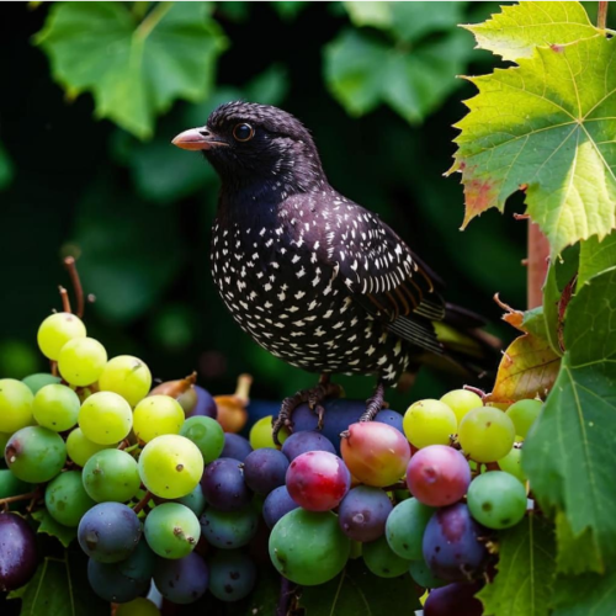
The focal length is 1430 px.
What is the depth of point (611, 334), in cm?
37.0
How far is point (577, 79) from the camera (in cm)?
38.3
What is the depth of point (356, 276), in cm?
51.3
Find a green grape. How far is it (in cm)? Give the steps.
Pixel: (308, 547)
Endpoints: (270, 535), (348, 558)
Apparent size = sqrt((348 - 270)^2 + (558 - 535)^2) = 81 px
Real size: about 2.2 cm
Depth = focal length * real size / apparent size = 1430 * 2.2 / 81 = 38.8 cm
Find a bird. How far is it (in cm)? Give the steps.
Pixel: (318, 264)
Endpoints: (202, 126), (407, 370)
Apparent size = sqrt((407 - 202)^2 + (370 - 126)^2) = 319 px
Real size: about 11.7 cm
Depth = focal length * real size / apparent size = 1430 * 11.7 / 319 = 52.4 cm
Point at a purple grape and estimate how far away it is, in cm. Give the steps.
Pixel: (453, 543)
Endpoints: (450, 505), (458, 580)
Apparent size = sqrt((458 - 450)^2 + (580 - 505)^2) = 75 px
Real size: about 2.0 cm
Depth = focal length * real size / apparent size = 1430 * 2.0 / 75 = 38.1 cm
